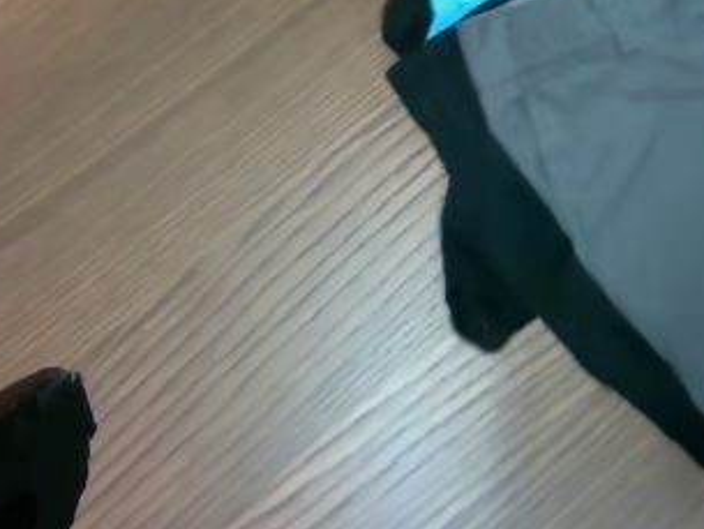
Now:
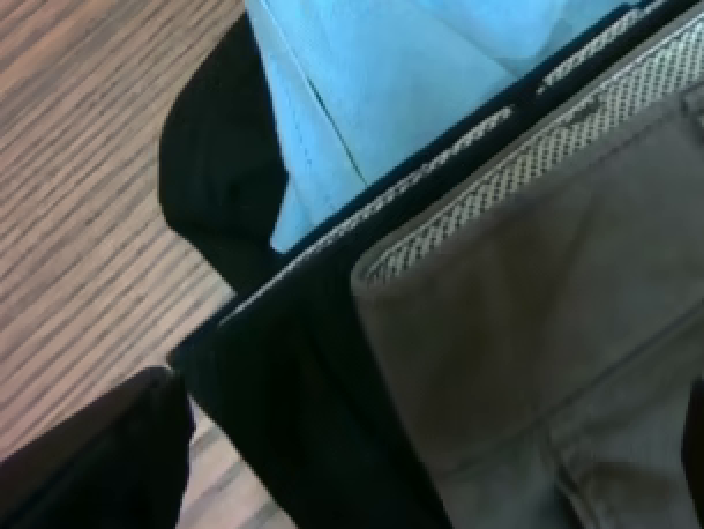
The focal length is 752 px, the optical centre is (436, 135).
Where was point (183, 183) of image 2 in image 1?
[393, 21]
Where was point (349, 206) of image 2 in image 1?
[455, 21]
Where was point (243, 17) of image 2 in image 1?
out of view
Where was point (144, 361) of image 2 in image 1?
[367, 95]
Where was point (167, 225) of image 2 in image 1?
[380, 44]
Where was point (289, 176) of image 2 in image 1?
[433, 16]
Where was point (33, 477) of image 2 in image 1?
on the gripper
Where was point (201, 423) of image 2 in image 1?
[388, 120]
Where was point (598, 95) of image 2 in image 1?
out of view
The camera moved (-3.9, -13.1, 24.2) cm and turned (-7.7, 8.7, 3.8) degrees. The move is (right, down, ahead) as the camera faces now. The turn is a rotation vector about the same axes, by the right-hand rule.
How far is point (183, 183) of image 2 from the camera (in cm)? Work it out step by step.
Match in image 1: (393, 21)
Lens distortion: small
Without the rotation = (393, 21) rotated by (7.7, -8.7, -3.8) degrees = (262, -82)
Shift in y = -82 - 183 = -265 px
Pixels from centre = -82 - 135 = -217 px
Depth = (focal length * move down - pixels from centre * move ahead) / shift = (752 * (-13.1) - (-217) * 24.2) / (-265) = (-9851.2 - (-5251.4)) / (-265) = -4599.8 / (-265) = 17.4 cm
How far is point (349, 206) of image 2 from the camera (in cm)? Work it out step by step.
Match in image 1: (455, 21)
Lens distortion: small
Without the rotation = (455, 21) rotated by (7.7, -8.7, -3.8) degrees = (328, -84)
Shift in y = -84 - 206 = -290 px
Pixels from centre = -84 - 135 = -219 px
Depth = (focal length * move down - pixels from centre * move ahead) / shift = (752 * (-13.1) - (-219) * 24.2) / (-290) = (-9851.2 - (-5299.8)) / (-290) = -4551.4 / (-290) = 15.7 cm
